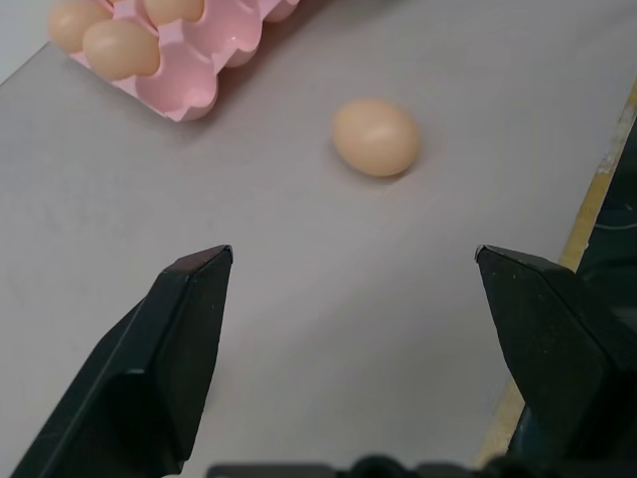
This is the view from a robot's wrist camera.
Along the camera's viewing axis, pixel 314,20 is 27 centimetres out.
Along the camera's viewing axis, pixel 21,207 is 25 centimetres out.
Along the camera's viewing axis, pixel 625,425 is 6 centimetres out.
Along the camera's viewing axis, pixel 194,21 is 25 centimetres out.
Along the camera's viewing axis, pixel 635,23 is 24 centimetres out.
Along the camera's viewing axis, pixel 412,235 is 20 centimetres out.
